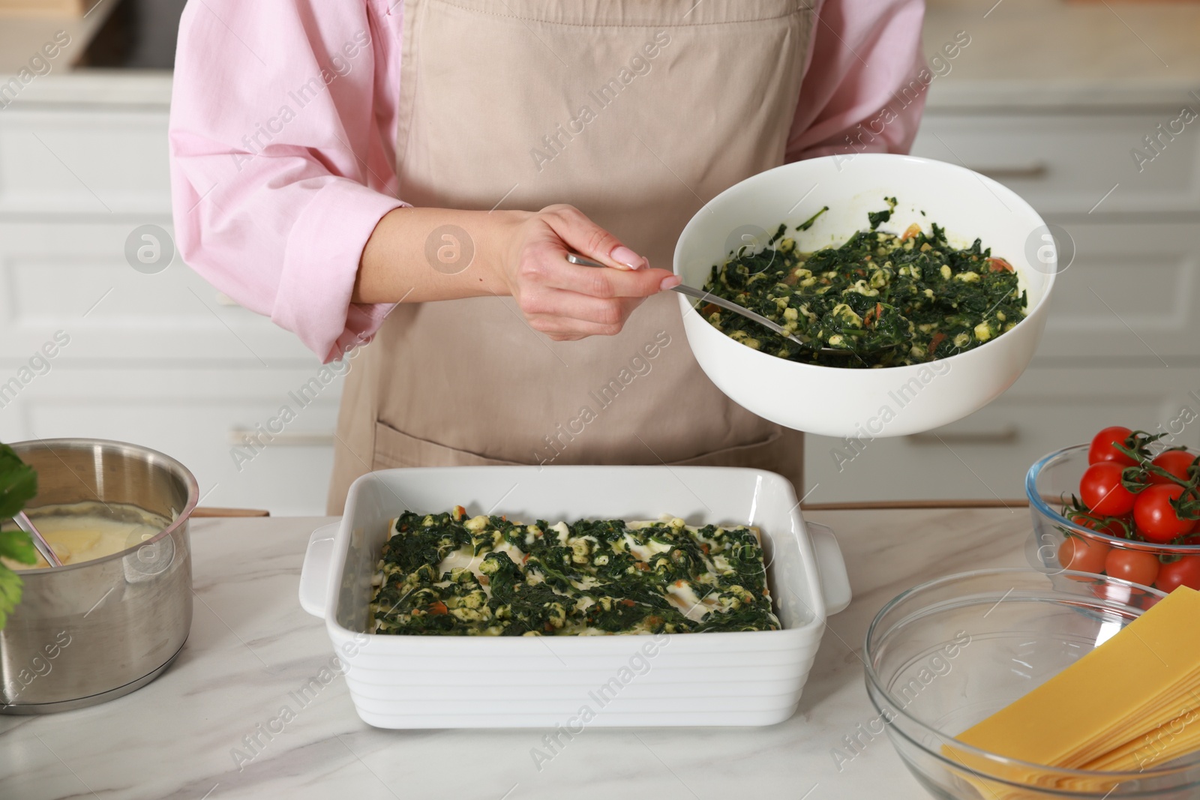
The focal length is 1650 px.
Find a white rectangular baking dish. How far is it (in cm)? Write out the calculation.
Position in the image: (593, 659)
Opposite edges: (305, 606), (847, 601)
Size in pixels = √((847 − 305)² + (606 − 601)²) = 542 px
Actual size ≈ 32.2 cm
Depth = focal length × actual size ÷ size in pixels = 1650 × 32.2 ÷ 542 = 98.0 cm
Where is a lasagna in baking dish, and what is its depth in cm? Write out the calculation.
Position in the image: (569, 578)
Opposite edges: (375, 578), (763, 578)
Size in pixels = 763 − 375 = 388 px
Actual size ≈ 25.1 cm
Depth = focal length × actual size ÷ size in pixels = 1650 × 25.1 ÷ 388 = 106.7 cm
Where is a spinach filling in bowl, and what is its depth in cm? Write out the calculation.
Position in the image: (868, 296)
Opposite edges: (702, 306), (1024, 296)
Size in pixels = √((1024 − 702)² + (306 − 296)²) = 322 px
Actual size ≈ 21.8 cm
Depth = focal length × actual size ÷ size in pixels = 1650 × 21.8 ÷ 322 = 111.7 cm
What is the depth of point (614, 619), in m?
1.027
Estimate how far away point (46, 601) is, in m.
0.957
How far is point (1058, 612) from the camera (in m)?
1.049
